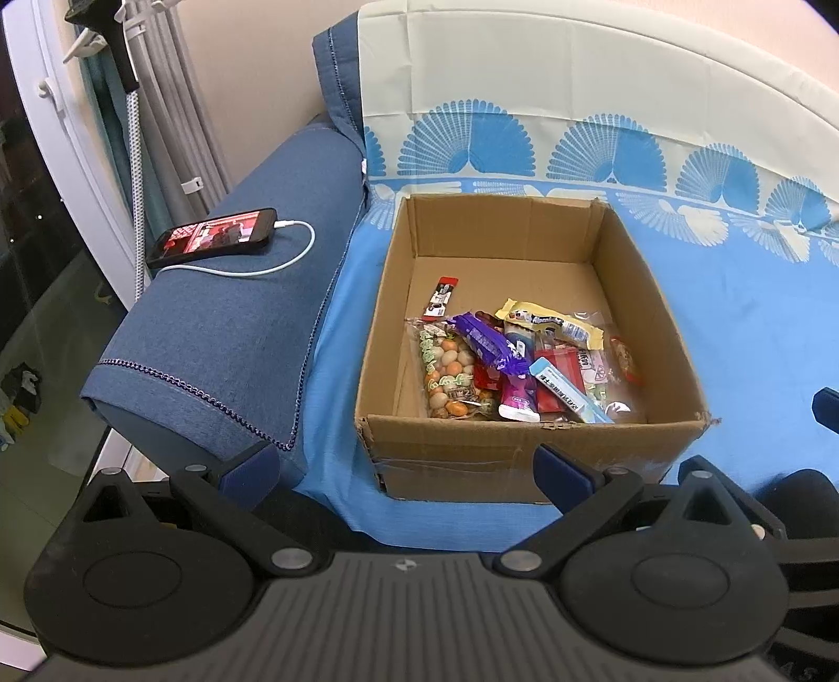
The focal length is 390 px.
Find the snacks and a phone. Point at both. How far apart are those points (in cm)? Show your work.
Snacks: at (519, 367), depth ≈ 34.3 cm
Phone: at (212, 237), depth ≈ 39.5 cm
Difference across the image ≈ 35.7 cm
Depth difference = 39.5 - 34.3 = 5.2 cm
Total distance = sqrt(difference across the image^2 + depth difference^2) = sqrt(35.7^2 + 5.2^2) = 36.1 cm
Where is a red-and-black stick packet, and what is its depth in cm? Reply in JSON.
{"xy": [440, 298], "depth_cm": 47.6}
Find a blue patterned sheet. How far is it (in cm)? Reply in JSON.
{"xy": [734, 326], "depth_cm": 44.4}
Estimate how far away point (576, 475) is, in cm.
10.4
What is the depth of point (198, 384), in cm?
29.4
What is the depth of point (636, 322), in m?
0.382
